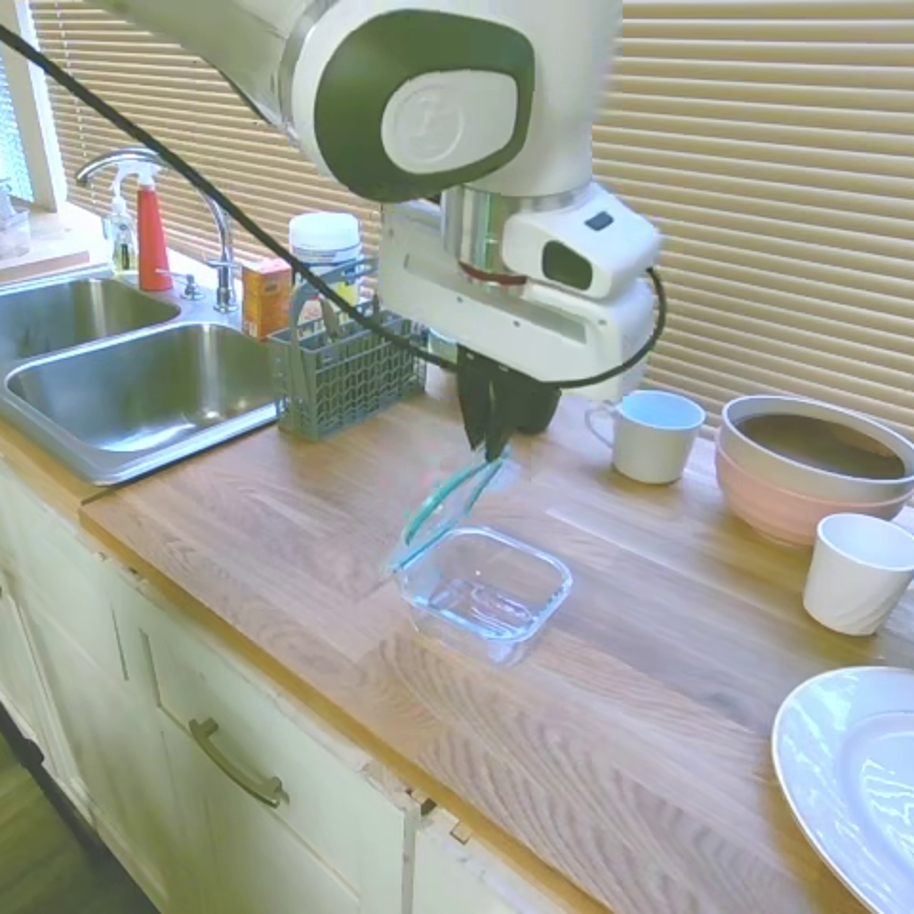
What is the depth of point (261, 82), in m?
0.388
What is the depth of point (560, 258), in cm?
40.9
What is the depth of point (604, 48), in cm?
36.8
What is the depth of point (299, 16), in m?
0.349
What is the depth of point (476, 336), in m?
0.501
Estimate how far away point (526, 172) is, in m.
0.396
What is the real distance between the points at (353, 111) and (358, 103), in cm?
0.4
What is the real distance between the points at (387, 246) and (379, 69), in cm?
19.9
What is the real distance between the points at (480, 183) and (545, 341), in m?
0.107
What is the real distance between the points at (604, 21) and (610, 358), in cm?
17.1
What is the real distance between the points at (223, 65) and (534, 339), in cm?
23.8
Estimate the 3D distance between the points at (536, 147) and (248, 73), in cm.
15.9
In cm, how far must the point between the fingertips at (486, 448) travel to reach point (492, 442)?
2.5
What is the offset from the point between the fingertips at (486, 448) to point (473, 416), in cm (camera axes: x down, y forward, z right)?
-2.4, -2.5, -1.3
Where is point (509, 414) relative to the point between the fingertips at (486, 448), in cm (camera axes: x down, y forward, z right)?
-2.5, -3.4, 1.2
